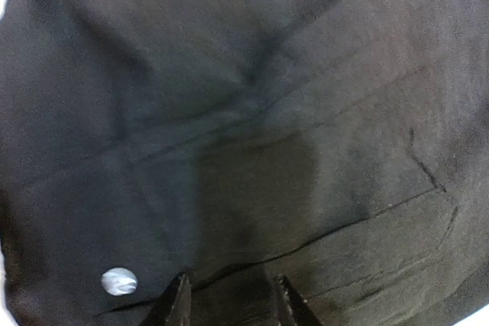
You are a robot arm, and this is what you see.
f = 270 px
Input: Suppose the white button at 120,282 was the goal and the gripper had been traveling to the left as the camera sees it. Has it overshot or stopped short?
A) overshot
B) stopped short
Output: B) stopped short
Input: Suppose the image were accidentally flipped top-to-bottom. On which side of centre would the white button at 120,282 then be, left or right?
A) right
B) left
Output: B) left
